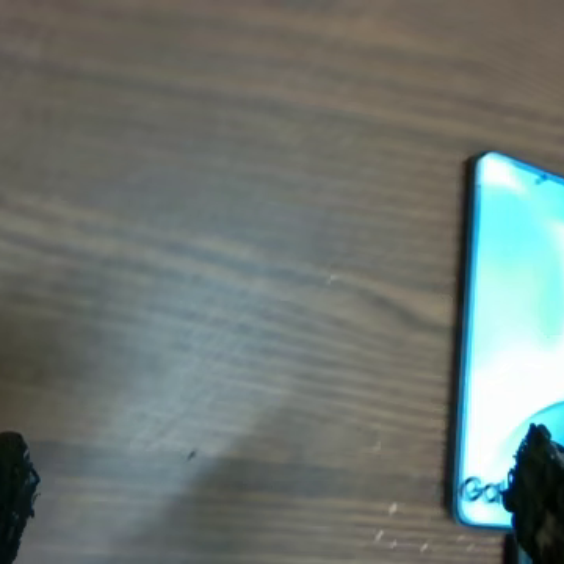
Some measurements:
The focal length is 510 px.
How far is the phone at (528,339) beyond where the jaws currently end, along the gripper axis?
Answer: 0.112 m
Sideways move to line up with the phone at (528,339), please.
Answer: Right 0.105 m
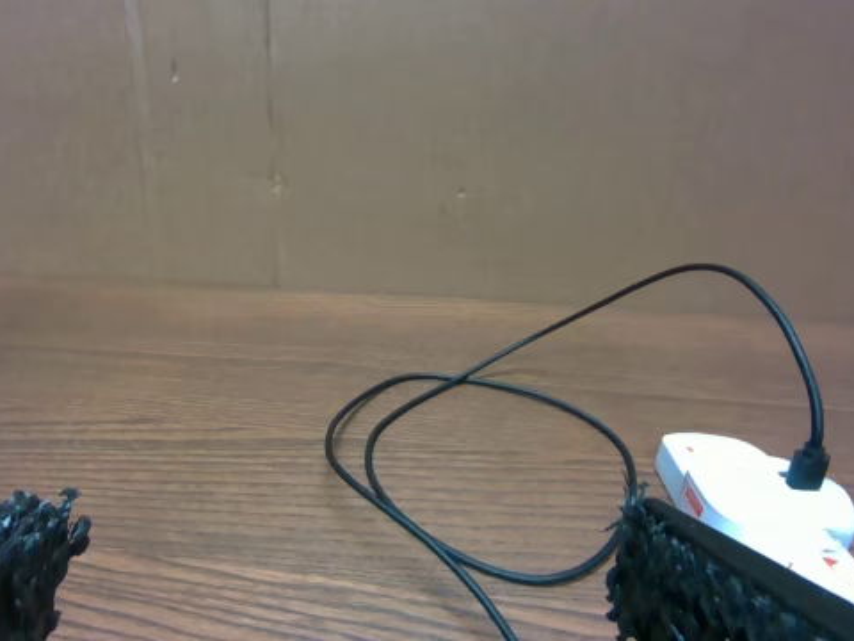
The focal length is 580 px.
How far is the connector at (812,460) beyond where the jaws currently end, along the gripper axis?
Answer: 0.159 m
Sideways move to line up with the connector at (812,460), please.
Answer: Right 0.230 m
